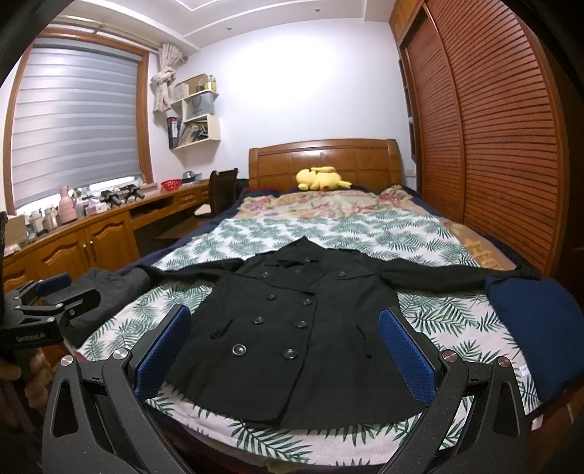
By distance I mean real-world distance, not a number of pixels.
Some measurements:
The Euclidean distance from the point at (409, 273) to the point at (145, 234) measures 1.7 metres.
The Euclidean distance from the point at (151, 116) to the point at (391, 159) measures 2.4 metres.
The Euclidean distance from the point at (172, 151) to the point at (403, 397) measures 2.7 metres.
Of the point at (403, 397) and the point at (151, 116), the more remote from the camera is the point at (151, 116).
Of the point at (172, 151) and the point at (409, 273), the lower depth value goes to the point at (409, 273).
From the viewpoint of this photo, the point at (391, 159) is 1.8 metres away.
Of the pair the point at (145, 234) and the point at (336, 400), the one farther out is the point at (145, 234).
